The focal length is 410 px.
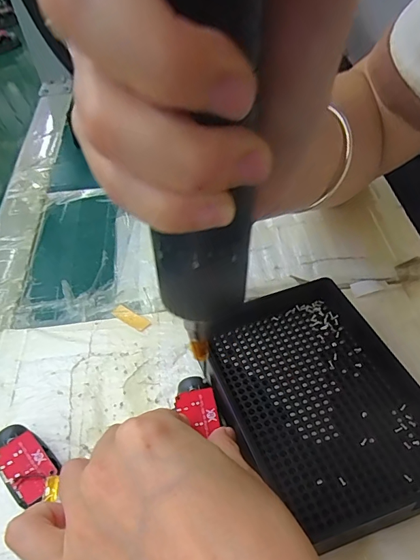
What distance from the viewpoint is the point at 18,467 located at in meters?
0.185

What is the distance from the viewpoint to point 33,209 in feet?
1.344

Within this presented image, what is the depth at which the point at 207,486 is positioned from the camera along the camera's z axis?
0.109 metres

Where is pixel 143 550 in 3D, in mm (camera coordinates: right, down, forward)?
(-19, 78, 101)

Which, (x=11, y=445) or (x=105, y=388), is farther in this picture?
(x=105, y=388)

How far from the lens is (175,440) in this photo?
0.404 ft

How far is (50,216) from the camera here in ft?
1.306

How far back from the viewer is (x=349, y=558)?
0.513 ft

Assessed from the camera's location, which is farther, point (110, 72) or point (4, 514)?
point (4, 514)

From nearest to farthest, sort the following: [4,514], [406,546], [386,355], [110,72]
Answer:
1. [110,72]
2. [406,546]
3. [4,514]
4. [386,355]

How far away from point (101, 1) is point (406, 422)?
19.3cm

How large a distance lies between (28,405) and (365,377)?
0.642 feet

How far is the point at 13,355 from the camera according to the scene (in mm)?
268

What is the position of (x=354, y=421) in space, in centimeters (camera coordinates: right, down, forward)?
(7.3, 7.3, 19.4)

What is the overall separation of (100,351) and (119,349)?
1.3 cm

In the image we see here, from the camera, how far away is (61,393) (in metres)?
0.239

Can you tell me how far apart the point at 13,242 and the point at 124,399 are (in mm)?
199

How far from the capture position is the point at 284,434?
191 mm

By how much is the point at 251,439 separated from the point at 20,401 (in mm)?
145

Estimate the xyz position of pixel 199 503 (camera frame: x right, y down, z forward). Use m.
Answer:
(-0.003, 0.065, 0.105)

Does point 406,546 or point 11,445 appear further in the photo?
point 11,445

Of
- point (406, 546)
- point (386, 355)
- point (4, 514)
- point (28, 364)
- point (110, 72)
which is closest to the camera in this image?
point (110, 72)

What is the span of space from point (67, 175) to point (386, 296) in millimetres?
328
